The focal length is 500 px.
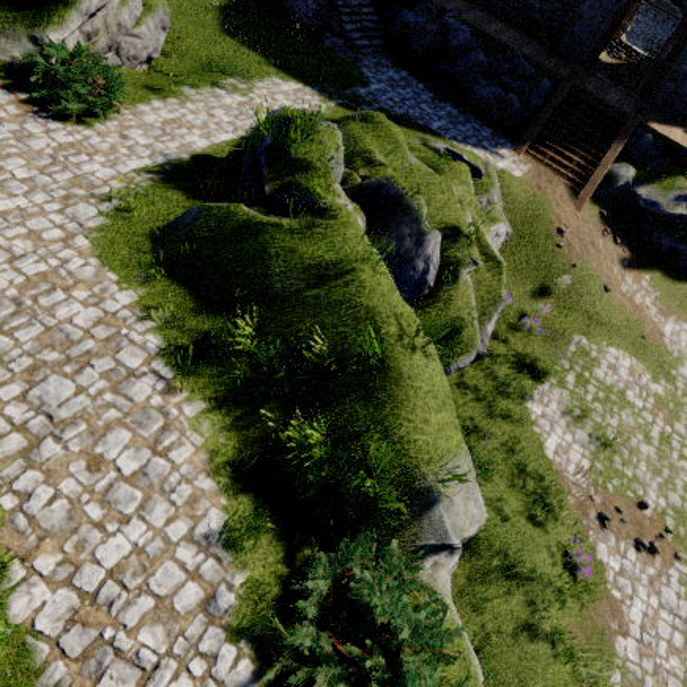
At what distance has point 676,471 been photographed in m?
13.5

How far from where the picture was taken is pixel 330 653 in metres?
6.02

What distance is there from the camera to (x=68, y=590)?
18.8 ft

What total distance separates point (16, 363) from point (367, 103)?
14.6m

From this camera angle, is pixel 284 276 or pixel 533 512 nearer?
pixel 284 276

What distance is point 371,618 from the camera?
6276 mm

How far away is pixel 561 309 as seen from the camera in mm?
16376

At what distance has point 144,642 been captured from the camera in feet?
18.8

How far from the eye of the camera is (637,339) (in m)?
16.8

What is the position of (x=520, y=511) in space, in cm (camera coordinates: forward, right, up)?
(1097, 390, -364)

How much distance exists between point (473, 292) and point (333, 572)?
28.7 feet

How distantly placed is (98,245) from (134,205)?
117 cm

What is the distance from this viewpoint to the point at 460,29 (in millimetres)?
19429

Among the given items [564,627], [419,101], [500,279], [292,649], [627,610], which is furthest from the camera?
[419,101]

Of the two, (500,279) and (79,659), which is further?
(500,279)

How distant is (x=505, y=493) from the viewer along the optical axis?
1119cm

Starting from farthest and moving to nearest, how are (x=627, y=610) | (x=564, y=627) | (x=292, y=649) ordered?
1. (x=627, y=610)
2. (x=564, y=627)
3. (x=292, y=649)

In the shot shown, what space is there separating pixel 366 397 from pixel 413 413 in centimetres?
76

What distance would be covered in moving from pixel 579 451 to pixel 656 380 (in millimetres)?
5093

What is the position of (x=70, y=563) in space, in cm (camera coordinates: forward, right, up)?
(586, -299, -241)

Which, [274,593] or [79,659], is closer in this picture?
[79,659]

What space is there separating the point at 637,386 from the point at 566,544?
6762 mm

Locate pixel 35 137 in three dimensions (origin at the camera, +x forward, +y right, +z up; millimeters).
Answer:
(10126, -6039, 4078)
